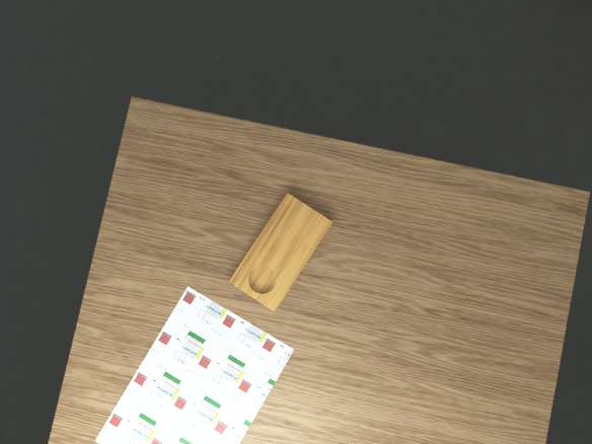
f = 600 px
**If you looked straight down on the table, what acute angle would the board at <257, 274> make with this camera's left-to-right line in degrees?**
Approx. 57 degrees

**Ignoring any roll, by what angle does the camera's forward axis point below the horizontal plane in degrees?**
Approx. 84 degrees

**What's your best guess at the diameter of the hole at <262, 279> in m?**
Approx. 0.046 m

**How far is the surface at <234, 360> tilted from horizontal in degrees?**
Approx. 0 degrees

